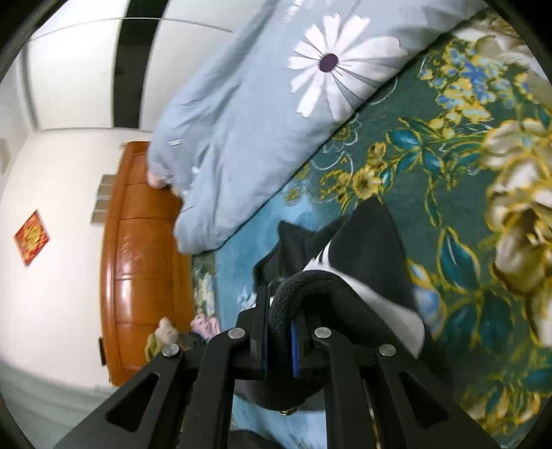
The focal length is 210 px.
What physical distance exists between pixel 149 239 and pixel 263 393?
4.282 feet

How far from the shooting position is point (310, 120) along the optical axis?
0.265 metres

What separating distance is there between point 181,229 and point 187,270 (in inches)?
21.85

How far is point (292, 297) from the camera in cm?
10.1

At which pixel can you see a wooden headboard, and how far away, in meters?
[138, 263], 1.072 meters

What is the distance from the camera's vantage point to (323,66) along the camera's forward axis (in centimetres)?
22.0

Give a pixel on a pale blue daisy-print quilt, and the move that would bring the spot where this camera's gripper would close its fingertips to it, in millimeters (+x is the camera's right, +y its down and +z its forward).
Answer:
(262, 114), offset (-28, -288, 256)

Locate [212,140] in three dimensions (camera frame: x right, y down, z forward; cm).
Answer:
(-20.5, -31.1, 61.1)

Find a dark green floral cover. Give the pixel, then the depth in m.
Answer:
(449, 193), 0.138 m

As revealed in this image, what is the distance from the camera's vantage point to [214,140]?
600 mm

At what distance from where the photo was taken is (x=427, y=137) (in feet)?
0.496

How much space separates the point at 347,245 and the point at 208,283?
773mm

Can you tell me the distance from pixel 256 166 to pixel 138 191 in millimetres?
1192

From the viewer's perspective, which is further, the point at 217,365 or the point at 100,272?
the point at 100,272

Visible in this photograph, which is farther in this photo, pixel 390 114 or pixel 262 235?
pixel 262 235

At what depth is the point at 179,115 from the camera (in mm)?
711

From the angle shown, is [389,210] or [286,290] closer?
[286,290]

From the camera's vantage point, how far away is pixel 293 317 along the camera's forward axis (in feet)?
0.313

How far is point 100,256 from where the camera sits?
3.568 ft

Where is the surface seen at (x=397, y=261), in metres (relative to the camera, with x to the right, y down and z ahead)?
(0.115, 0.023, 0.177)
